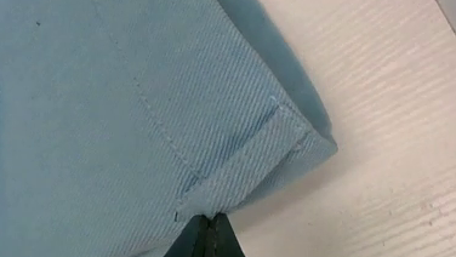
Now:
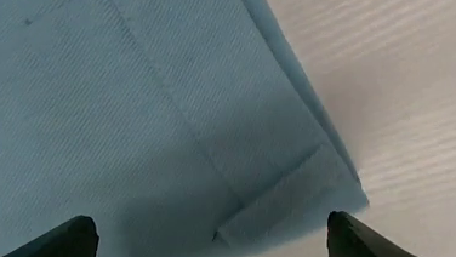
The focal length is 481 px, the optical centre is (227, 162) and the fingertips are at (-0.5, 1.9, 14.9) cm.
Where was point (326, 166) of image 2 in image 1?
[287, 126]
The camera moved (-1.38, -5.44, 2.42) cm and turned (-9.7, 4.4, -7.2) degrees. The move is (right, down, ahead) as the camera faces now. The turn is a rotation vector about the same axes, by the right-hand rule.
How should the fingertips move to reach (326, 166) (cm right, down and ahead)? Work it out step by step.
In image 1: (287, 126)
Lens distortion: small
Corrected for the turn = (287, 126) rotated by (9.7, -4.4, 7.2) degrees = (260, 49)
Shift in y = 49 - 166 = -117 px
Pixels from centre = 49 - 162 = -113 px
Depth = (focal length · move down - pixels from centre · move ahead) / shift = (481 · (-5.44) - (-113) · 2.42) / (-117) = (-2616.64 - (-273.46)) / (-117) = -2343.18 / (-117) = 20.0 cm
Right of the camera = (x - centre x) · depth / focal length = (326 - 227) · 20.0 / 481 = 4.1 cm
Down from the camera = (y - centre y) · depth / focal length = (166 - 162) · 20.0 / 481 = 0.2 cm
Offset = (right, down, depth) - fingertips = (4.1, 0.2, 20.0) - (-0.5, 1.9, 14.9) = (4.6, -1.7, 5.1) cm
Between the fingers? no
